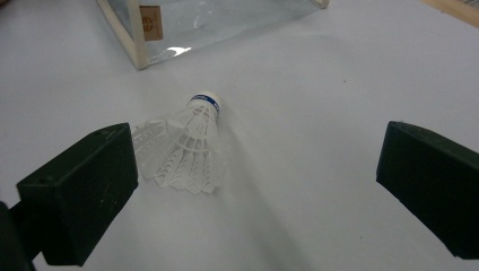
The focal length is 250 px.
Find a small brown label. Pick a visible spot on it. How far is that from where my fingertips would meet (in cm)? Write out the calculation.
Where the fingertips would meet: at (258, 149), depth ≈ 11.2 cm
Small brown label: at (150, 11), depth ≈ 21.4 cm
Ahead = object depth − fingertip depth = 21.4 − 11.2 = 10.2 cm
Right of the fingertips ≈ -8.6 cm
Down from the fingertips ≈ -11.5 cm
Distance = √(ahead² + right² + down²) = √(10.2² + (-8.6)² + (-11.5)²) = 17.6 cm
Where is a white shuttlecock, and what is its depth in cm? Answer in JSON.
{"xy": [175, 138], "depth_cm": 20.1}
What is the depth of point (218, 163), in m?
0.189
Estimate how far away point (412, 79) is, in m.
0.244
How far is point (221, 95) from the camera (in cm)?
22.9
